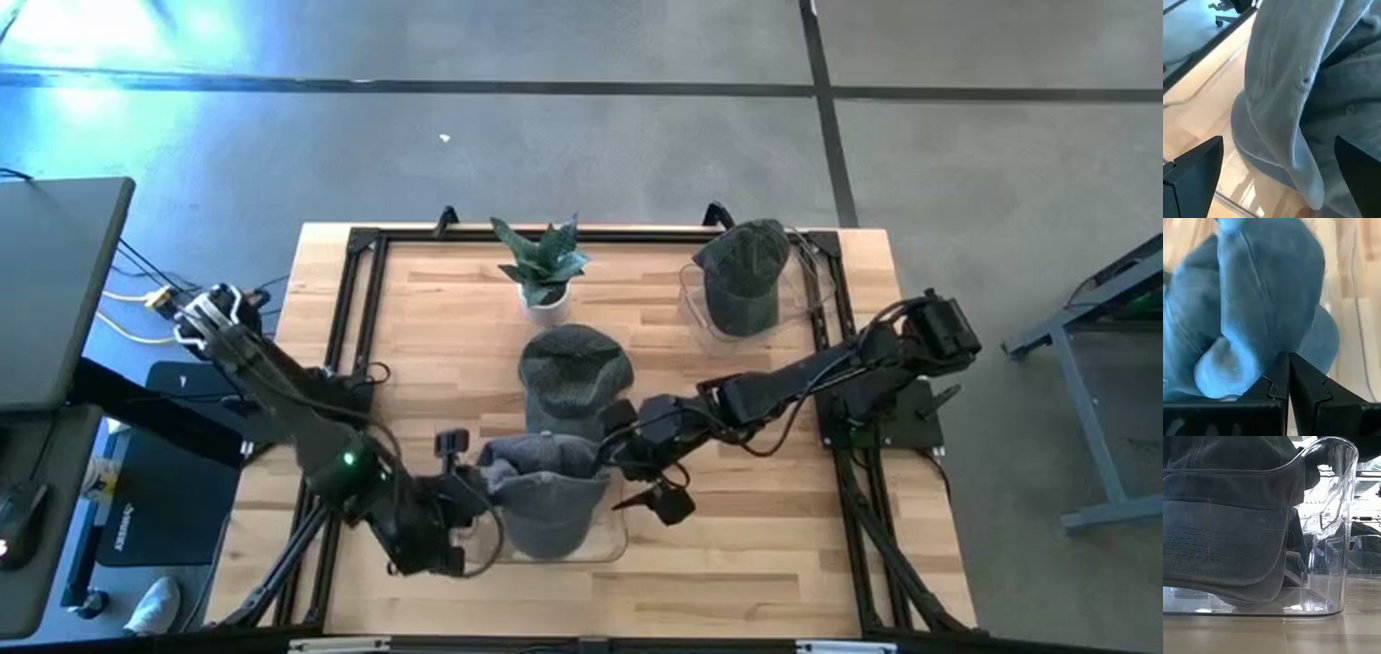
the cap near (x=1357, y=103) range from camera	12.9 cm.
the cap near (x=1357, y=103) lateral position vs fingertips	5.2 cm right.
